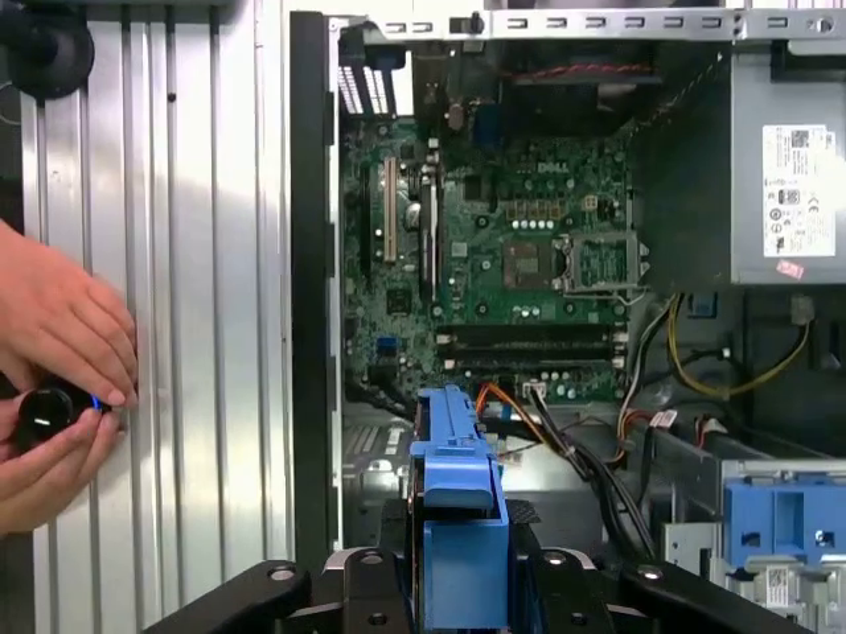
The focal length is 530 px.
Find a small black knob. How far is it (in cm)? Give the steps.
Position in the image: (46, 411)
Edge pixels: (41, 384), (63, 429)
Apparent size = sqrt((63 - 41)^2 + (429 - 384)^2) = 50 px
Physical size ≈ 4.2 cm
Depth = focal length * physical size / apparent size = 530 * 4.2 / 50 = 44.5 cm
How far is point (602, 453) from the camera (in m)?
0.46
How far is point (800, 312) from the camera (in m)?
0.37
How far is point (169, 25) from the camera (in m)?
0.47
